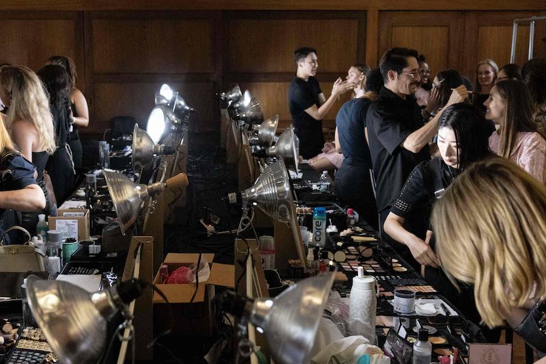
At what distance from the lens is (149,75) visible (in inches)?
361

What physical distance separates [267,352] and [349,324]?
597 millimetres

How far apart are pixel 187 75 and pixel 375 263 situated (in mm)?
5936

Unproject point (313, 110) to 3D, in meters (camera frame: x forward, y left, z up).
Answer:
(7.49, -0.41, 0.72)

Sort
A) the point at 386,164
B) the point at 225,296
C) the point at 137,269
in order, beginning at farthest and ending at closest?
the point at 386,164 > the point at 137,269 > the point at 225,296

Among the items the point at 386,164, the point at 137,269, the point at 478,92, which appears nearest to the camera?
the point at 137,269

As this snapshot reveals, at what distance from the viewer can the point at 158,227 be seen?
11.4ft

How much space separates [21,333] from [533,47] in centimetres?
804

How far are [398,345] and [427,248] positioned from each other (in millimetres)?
1000

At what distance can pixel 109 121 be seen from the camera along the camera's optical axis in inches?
361

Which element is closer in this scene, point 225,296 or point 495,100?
point 225,296

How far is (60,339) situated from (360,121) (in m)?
3.85

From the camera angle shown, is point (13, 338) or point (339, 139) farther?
point (339, 139)

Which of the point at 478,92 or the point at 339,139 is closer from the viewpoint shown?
the point at 339,139

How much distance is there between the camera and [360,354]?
238cm

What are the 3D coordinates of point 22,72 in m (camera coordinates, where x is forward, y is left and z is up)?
(4.55, 1.59, 0.70)

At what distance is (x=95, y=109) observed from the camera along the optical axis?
9.17 metres

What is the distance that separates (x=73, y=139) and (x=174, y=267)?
399 centimetres

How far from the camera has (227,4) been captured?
8.95m

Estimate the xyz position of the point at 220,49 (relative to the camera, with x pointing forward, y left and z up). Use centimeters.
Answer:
(913, 66, 165)

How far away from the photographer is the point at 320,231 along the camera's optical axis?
13.2ft

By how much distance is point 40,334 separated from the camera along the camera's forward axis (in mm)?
2604

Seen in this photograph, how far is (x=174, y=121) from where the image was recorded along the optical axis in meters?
5.92
